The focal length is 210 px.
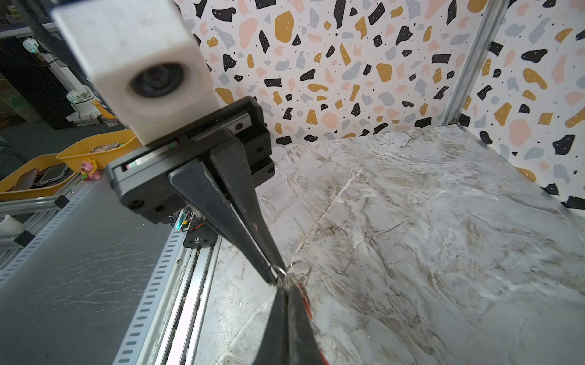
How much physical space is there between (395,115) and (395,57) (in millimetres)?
177

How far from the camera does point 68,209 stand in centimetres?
58.6

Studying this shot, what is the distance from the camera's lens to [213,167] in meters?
0.124

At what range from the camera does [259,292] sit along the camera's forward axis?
36.7cm

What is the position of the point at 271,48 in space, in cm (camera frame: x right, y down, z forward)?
(-4.9, -35.7, 59.0)

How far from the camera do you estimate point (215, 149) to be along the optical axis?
0.122 m

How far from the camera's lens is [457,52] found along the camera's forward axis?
59.8 centimetres

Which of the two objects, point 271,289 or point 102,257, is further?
point 102,257

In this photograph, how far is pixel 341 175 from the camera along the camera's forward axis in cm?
55.4

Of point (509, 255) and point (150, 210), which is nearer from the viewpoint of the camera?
point (150, 210)

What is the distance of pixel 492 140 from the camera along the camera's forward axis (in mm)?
583

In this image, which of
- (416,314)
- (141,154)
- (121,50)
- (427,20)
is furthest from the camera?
(427,20)

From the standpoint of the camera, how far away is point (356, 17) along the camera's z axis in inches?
21.64

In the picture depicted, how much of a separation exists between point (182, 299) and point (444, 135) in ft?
2.614

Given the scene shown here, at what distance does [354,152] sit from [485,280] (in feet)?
1.266

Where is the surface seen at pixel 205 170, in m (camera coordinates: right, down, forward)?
(-0.047, -0.006, 0.116)

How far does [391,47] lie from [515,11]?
0.270 m
